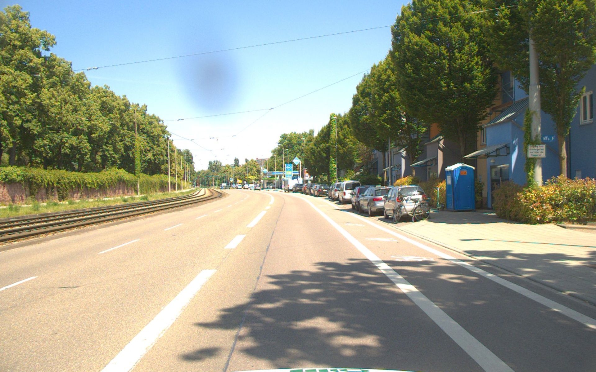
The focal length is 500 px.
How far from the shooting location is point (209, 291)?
721 centimetres

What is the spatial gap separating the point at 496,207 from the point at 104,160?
61.6 m

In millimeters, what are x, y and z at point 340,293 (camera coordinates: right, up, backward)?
(530, -1507, -7150)

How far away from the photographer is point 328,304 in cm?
653

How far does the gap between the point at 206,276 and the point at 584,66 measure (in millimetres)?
15409

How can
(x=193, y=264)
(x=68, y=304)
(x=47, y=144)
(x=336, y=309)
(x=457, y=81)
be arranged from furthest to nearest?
(x=47, y=144) > (x=457, y=81) > (x=193, y=264) > (x=68, y=304) > (x=336, y=309)

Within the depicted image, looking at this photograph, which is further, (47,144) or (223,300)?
(47,144)

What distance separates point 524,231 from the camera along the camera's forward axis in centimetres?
1569

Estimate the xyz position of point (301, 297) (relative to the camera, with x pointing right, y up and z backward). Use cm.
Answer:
(-1, -150, -687)

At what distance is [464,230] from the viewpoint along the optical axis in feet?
54.7

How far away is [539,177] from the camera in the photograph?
2207 centimetres

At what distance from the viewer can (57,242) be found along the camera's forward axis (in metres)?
15.1

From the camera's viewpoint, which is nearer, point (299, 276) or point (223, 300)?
point (223, 300)

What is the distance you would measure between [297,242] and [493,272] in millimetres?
5391

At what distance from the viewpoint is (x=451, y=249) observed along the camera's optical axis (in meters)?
12.6

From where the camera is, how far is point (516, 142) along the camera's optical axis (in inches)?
866

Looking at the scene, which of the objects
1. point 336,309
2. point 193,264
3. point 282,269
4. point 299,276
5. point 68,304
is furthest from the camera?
point 193,264

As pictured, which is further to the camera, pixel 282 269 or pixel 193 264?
pixel 193 264

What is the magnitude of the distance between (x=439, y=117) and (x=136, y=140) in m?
57.6

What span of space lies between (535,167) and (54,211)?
1044 inches

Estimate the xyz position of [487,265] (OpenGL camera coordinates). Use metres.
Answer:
(3.67, -1.57, -9.95)

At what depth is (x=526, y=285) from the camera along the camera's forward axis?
794 cm

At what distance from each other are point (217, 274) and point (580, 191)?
45.8 ft
